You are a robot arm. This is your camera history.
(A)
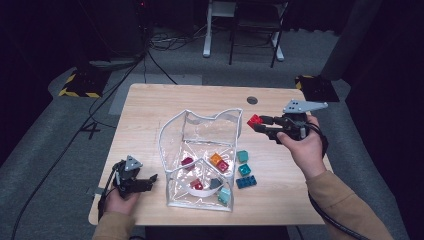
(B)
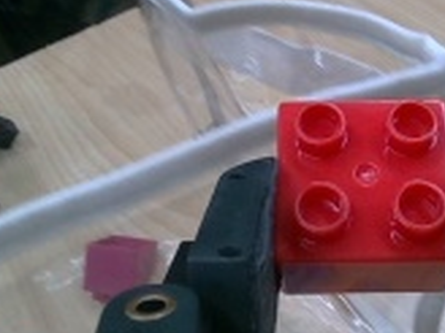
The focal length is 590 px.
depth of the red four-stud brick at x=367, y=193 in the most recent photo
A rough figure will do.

About 100 mm from the camera.

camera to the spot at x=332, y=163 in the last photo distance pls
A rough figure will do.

The depth is 107 mm.

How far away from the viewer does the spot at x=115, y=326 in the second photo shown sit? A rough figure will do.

Approximately 66 mm.

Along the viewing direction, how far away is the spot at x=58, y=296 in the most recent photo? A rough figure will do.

The depth is 377 mm.

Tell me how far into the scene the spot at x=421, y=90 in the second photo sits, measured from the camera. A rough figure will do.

Looks like 151 mm.

